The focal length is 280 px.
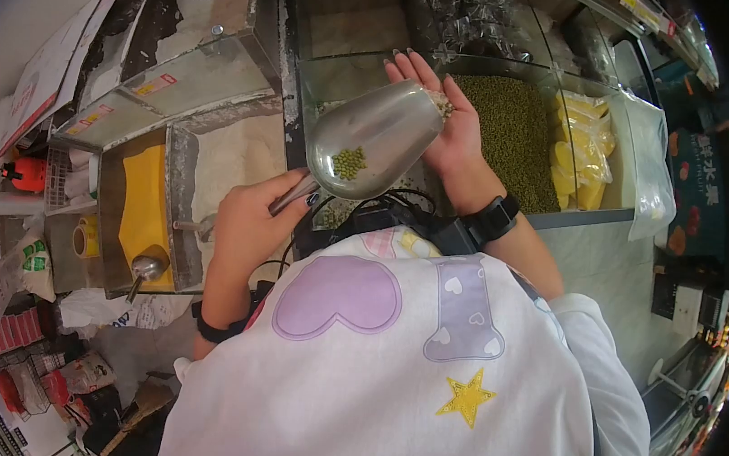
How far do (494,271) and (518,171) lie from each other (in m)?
0.507

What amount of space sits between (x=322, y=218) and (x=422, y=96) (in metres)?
0.437

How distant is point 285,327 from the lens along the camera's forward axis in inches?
6.15

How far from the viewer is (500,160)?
1.849 ft

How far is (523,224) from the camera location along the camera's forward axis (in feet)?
0.870

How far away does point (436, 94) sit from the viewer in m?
0.280

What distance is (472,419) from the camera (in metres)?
0.120

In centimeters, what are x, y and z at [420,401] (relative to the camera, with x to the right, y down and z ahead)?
(3.2, 9.2, 12.6)

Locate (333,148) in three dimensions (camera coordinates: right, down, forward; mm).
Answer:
(-32, -83, 281)

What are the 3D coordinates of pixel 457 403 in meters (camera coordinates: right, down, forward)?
(0.054, 0.095, 0.125)

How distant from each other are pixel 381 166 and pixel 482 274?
174 millimetres

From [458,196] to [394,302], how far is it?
16.4 cm

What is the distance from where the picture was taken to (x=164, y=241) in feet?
1.922

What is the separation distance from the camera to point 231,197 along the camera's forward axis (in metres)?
0.238

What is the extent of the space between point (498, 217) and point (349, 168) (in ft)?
0.551

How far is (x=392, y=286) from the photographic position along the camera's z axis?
0.562 ft

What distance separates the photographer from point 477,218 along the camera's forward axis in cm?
27.5

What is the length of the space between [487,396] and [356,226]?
239 mm
